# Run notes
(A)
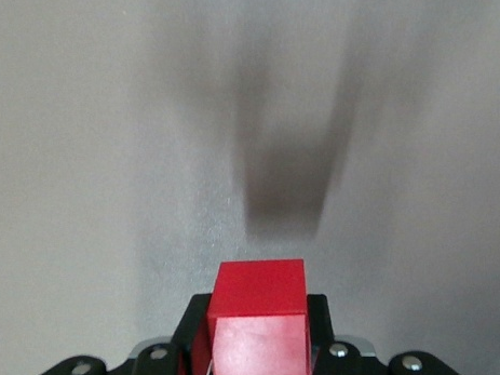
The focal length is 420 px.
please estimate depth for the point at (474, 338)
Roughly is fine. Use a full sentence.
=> In camera coordinates, the point at (474, 338) has a depth of 0.23 metres.
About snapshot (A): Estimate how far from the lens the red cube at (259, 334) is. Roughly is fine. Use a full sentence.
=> The red cube at (259, 334) lies at roughly 0.14 metres from the camera.
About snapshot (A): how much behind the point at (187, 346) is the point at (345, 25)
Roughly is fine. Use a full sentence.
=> The range offset of the point at (345, 25) beyond the point at (187, 346) is 0.05 metres.
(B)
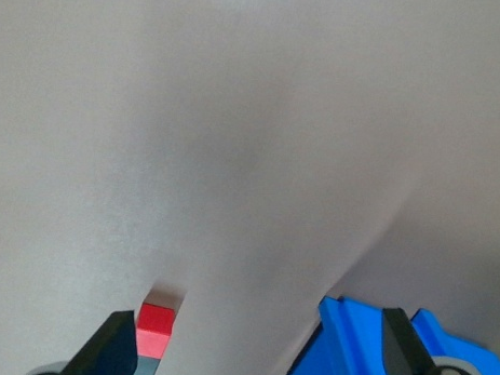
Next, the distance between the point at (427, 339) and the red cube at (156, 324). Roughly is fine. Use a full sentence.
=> From the point at (427, 339) to the red cube at (156, 324) it is 0.29 metres.
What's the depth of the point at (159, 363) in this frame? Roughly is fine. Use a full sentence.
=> The distance from the camera to the point at (159, 363) is 0.45 metres.
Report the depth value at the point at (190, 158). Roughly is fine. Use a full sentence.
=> The point at (190, 158) appears at a camera distance of 0.39 metres.
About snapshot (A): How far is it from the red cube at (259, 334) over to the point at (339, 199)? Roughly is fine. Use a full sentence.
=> The real-world distance between the red cube at (259, 334) and the point at (339, 199) is approximately 0.09 metres.
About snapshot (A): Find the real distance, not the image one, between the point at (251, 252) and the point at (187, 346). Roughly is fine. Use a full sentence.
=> The segment joining the point at (251, 252) and the point at (187, 346) has a length of 0.09 metres.
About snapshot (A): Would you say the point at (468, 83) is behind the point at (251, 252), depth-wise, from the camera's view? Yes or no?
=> No.
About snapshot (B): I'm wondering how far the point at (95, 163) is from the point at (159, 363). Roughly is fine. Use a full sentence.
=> Measured in 3D, the distance from the point at (159, 363) to the point at (95, 163) is 0.22 metres.
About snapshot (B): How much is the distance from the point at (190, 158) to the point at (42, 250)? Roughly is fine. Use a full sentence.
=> The distance of the point at (190, 158) from the point at (42, 250) is about 0.17 metres.
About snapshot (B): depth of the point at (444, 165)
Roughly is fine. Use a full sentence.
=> The estimated depth of the point at (444, 165) from the camera is 0.40 metres.
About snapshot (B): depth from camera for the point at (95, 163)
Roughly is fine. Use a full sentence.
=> The point at (95, 163) lies at roughly 0.39 metres from the camera.
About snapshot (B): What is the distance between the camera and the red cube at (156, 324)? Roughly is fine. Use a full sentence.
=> Looking through the camera, the red cube at (156, 324) is about 0.44 metres away.
